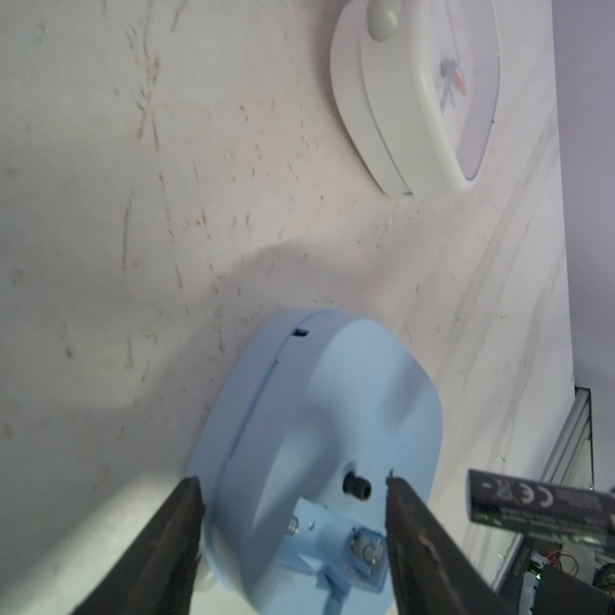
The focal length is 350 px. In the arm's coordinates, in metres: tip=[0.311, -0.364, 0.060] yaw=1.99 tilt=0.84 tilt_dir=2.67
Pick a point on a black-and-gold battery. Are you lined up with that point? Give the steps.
Black-and-gold battery: pixel (559, 506)
Going straight down, the gripper lands at: (297, 498)
Gap right in the image ≈ 0.053 m
Gap up in the image ≈ -0.002 m
Image right, in the arm's axes = (cos(yaw), sin(yaw)) = (cos(1.99), sin(1.99)) = (-0.407, 0.913)
Image up, in the arm's axes = (-sin(yaw), cos(yaw)) = (-0.913, -0.407)
Move = gap right × image right + gap up × image up = 0.053 × (-0.407, 0.913) + (-0.002) × (-0.913, -0.407) = (-0.020, 0.049) m
Target = tip + move = (0.311, -0.364) + (-0.020, 0.049) = (0.291, -0.315) m
Distance to move = √((-0.020)² + 0.049²) = 0.053 m
Lined up (within 0.02 m)? 0.053 ≥ 0.02, so no
